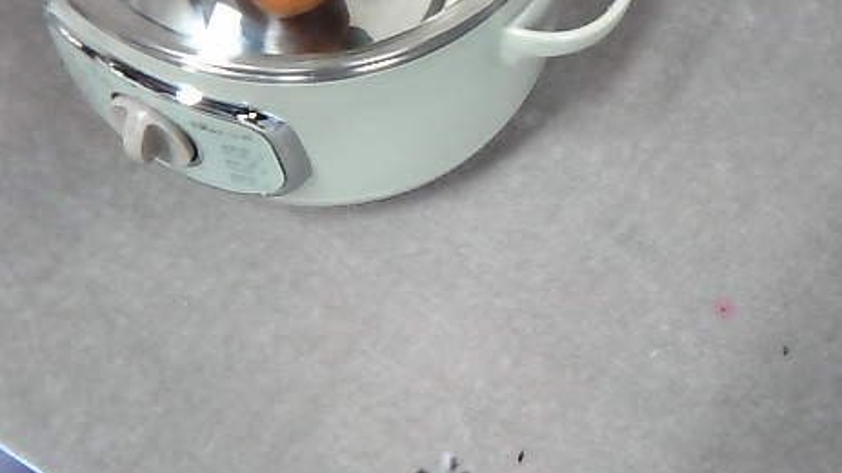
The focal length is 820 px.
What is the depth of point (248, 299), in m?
0.425
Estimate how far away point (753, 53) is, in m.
0.469
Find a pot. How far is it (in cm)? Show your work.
Location: (351, 102)
Opposite edges: (59, 51), (577, 51)
Size in pixels = 577 − 59 = 518 px
True size ≈ 21.8 cm
Distance = focal length × true size ÷ size in pixels = 820 × 21.8 ÷ 518 = 34.5 cm
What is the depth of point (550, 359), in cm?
42.3
